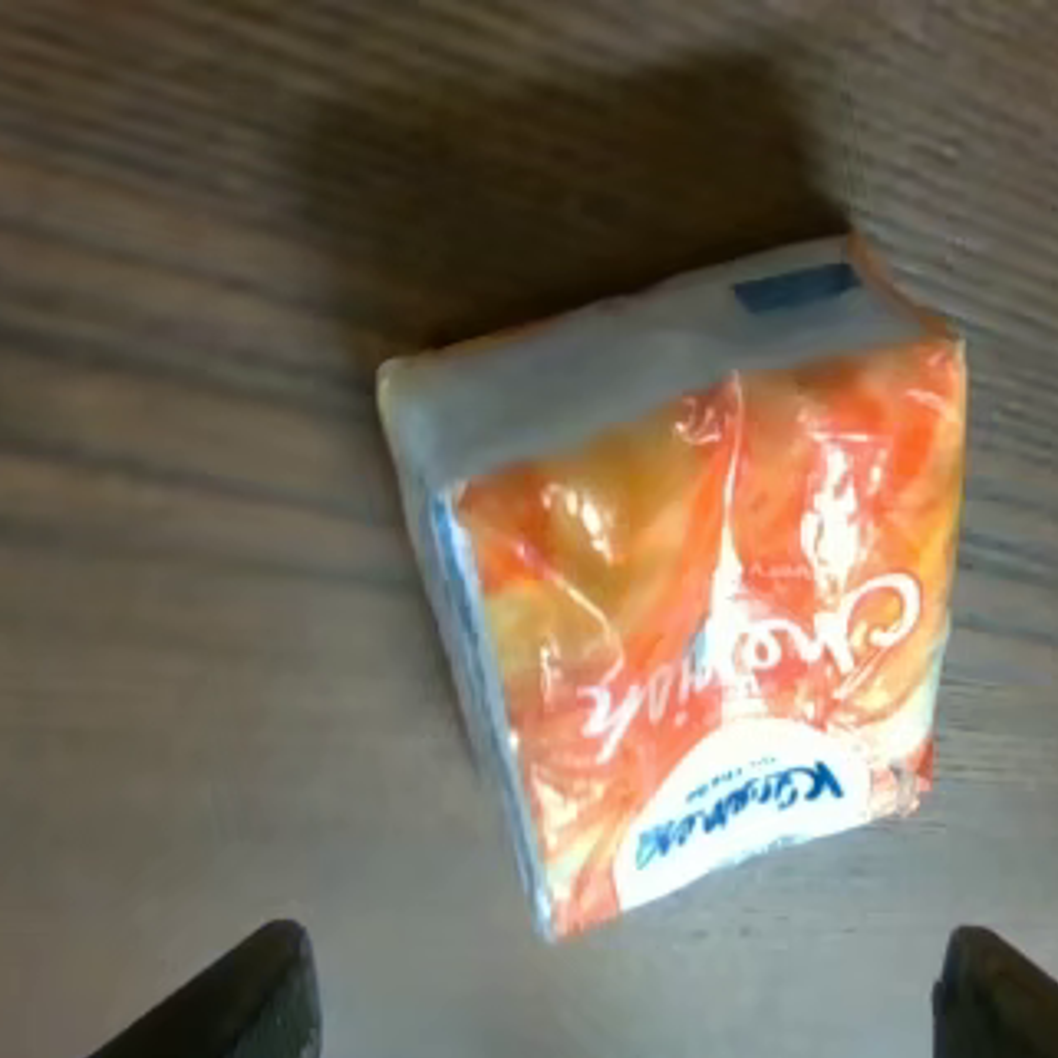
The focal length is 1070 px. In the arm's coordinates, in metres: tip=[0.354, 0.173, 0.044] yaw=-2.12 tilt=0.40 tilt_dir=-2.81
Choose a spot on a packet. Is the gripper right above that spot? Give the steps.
Packet: pixel (683, 449)
Spot straight below the gripper: (558, 812)
Offset right in the image: about 0.014 m
Offset up in the image: about 0.038 m
Image right, in the arm's axes = (cos(yaw), sin(yaw)) = (cos(-2.12), sin(-2.12)) = (-0.522, -0.853)
Image up, in the arm's axes = (-sin(yaw), cos(yaw)) = (0.853, -0.522)
Move = offset right * image right + offset up * image up = 0.014 * (-0.522, -0.853) + 0.038 * (0.853, -0.522) = (0.025, -0.032) m
Goal = tip + move = (0.354, 0.173) + (0.025, -0.032) = (0.379, 0.141) m
Distance to move = sqrt(0.025^2 + (-0.032)^2) = 0.041 m
Lined up (within 0.02 m)? 0.041 >= 0.02, so no
